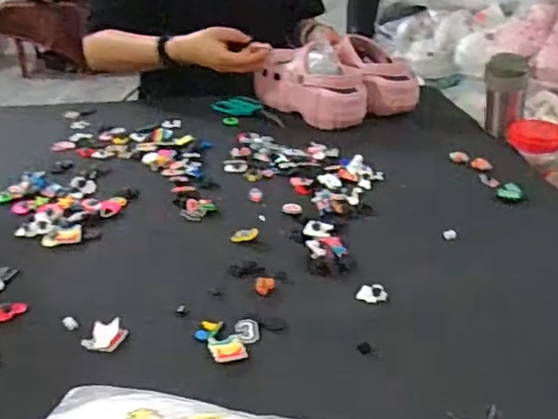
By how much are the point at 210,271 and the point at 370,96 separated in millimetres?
493

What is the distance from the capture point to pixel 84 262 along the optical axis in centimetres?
62.4

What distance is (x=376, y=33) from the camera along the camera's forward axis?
167.0 cm

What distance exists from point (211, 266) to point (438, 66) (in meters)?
1.057

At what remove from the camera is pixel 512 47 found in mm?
1164

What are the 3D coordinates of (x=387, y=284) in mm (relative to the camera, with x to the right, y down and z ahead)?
(115, 80, 596)

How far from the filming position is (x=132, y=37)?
1.011 metres

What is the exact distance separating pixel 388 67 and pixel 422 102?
0.100 metres

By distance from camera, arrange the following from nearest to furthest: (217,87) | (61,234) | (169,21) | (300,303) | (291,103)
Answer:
1. (300,303)
2. (61,234)
3. (291,103)
4. (217,87)
5. (169,21)

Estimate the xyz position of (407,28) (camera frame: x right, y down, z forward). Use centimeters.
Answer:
(34.3, -48.2, 149.5)

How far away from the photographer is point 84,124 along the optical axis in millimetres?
954

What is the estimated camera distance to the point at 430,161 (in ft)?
2.740

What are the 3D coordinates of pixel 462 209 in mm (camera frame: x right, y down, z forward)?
(240, -1, 732)

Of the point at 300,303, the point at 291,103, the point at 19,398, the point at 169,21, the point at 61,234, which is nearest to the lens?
the point at 19,398

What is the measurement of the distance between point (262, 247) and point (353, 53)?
499 mm

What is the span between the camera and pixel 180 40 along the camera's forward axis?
0.957m

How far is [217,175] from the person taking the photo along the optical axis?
799 millimetres

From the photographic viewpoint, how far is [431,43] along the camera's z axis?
4.747 feet

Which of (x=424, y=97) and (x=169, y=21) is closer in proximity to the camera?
(x=424, y=97)

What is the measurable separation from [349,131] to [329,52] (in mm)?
145

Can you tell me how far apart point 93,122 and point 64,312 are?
479 mm

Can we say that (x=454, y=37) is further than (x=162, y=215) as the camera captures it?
Yes

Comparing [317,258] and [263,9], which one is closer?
[317,258]
